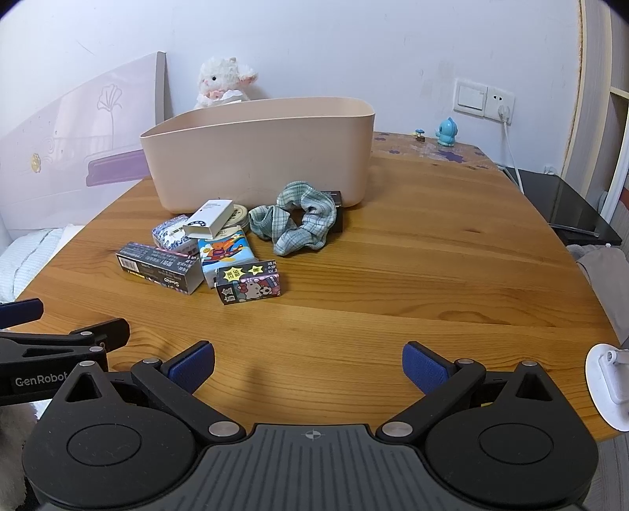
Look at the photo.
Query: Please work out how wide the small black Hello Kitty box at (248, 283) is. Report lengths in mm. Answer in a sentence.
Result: The width of the small black Hello Kitty box at (248, 283) is 31 mm.
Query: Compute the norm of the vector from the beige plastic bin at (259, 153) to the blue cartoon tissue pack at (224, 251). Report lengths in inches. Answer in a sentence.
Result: The beige plastic bin at (259, 153) and the blue cartoon tissue pack at (224, 251) are 4.5 in apart.
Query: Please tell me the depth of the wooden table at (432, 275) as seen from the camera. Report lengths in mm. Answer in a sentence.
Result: The camera is separated from the wooden table at (432, 275) by 260 mm.
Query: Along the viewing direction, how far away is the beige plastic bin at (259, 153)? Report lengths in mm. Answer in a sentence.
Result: The distance from the camera to the beige plastic bin at (259, 153) is 289 mm.
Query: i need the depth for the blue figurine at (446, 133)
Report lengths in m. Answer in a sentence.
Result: The estimated depth of the blue figurine at (446, 133) from the camera is 0.588 m.
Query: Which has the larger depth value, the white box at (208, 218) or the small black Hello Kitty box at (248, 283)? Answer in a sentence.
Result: Of the white box at (208, 218) and the small black Hello Kitty box at (248, 283), the one with the larger depth is the white box.
